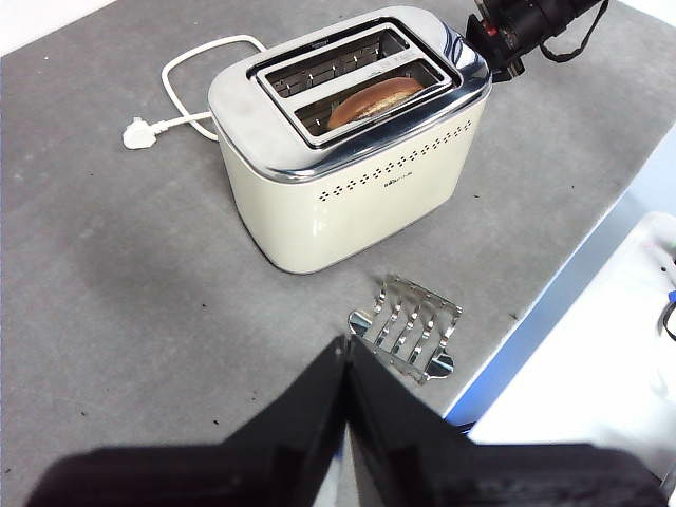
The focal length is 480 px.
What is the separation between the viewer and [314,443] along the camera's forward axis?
0.081 m

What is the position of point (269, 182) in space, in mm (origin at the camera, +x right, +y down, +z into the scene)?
(-60, -57, 381)

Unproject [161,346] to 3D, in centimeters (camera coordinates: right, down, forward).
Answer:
(-18.6, 9.3, 48.5)

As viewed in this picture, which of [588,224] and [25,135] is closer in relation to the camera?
[588,224]

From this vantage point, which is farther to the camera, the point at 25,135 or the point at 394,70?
the point at 25,135

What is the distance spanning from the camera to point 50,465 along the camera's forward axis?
42.7cm

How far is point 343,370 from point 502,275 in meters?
0.464

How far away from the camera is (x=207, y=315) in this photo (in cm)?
50.4

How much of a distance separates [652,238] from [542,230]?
0.130m

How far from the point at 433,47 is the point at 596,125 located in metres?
0.333

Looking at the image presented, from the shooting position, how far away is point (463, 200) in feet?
1.939

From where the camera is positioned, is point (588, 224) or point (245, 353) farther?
point (588, 224)

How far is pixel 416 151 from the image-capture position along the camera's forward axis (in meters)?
0.425

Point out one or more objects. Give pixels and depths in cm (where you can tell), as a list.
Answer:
- white cord (166, 79)
- rack (411, 332): 50.0 cm

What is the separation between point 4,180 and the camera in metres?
0.585

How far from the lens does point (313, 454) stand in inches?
3.16

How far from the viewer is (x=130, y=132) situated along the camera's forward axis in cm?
60.5

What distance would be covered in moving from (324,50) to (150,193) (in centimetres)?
27.9
